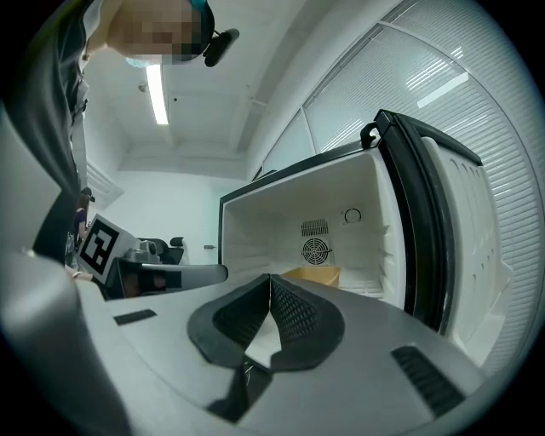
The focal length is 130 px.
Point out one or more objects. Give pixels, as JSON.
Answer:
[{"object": "container", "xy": [313, 275]}]

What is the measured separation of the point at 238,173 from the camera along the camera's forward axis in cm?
283.2

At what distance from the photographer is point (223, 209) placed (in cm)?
36.1

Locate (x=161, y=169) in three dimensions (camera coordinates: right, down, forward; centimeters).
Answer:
(-232.5, -93.6, 209.9)

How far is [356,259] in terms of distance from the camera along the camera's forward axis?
0.309m

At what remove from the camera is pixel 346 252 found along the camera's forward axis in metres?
0.329

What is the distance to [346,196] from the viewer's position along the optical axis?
0.290 m

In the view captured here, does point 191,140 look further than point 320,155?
Yes

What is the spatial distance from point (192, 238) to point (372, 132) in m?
2.607

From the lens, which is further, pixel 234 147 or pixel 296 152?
pixel 234 147

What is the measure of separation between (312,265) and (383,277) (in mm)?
210

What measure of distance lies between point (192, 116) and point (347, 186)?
3.037 meters

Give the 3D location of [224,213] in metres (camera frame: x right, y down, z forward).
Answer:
(-0.140, -0.004, 0.357)

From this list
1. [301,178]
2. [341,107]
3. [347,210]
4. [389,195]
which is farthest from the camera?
[341,107]

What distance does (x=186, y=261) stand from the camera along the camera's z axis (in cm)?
195.5

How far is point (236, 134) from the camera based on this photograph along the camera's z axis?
2.419 metres

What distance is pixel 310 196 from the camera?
0.975 feet

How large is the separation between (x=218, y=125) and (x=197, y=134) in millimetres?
544
